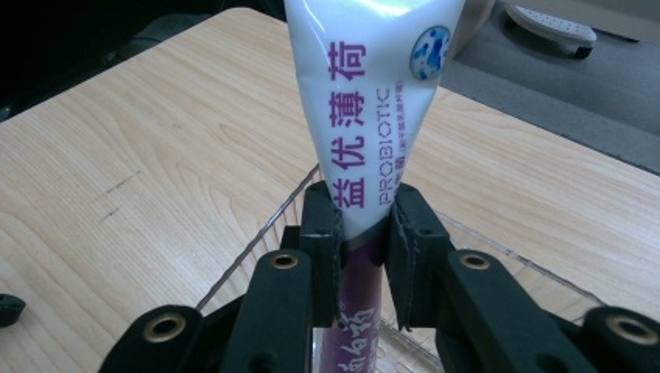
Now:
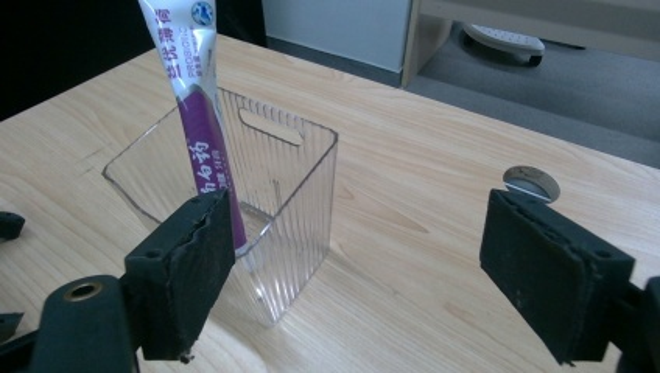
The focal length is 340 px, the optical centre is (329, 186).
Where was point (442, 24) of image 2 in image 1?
[486, 3]
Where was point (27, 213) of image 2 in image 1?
[29, 282]
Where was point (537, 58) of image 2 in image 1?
[586, 50]
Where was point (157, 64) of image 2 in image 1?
[192, 53]
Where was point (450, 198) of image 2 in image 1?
[614, 299]
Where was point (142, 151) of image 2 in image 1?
[233, 290]
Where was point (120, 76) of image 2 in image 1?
[146, 67]
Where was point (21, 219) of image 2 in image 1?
[19, 304]
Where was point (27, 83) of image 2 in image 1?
[24, 41]
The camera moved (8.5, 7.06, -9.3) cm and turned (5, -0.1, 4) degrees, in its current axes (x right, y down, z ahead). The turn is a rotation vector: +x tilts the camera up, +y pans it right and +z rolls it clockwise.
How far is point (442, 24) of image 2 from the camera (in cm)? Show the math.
Same point in image 1: (486, 3)
Lens distortion: small
With the camera's turn undone = (486, 3) rotated by (-5, 0.1, -4) degrees = (468, 30)
Shift in x = 468 - 442 = 26 px
Pixels from centre = 468 - 329 = 139 px
Depth = (focal length × move right - pixels from centre × move ahead) / shift = (340 × 8.5 - 139 × (-9.3)) / 26 = (2890 - (-1292.7)) / 26 = 4182.7 / 26 = 160.9 cm
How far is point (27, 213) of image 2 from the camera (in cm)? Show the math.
Same point in image 1: (29, 282)
Lens distortion: small
With the camera's turn undone = (29, 282) rotated by (-5, 0.1, -4) degrees = (29, 336)
Shift in y = 336 - 213 = 123 px
Pixels from centre = 336 - 186 = 150 px
Depth = (focal length × move down - pixels from centre × move ahead) / shift = (340 × 7.06 - 150 × (-9.3)) / 123 = (2400.4 - (-1395)) / 123 = 3795.4 / 123 = 30.9 cm
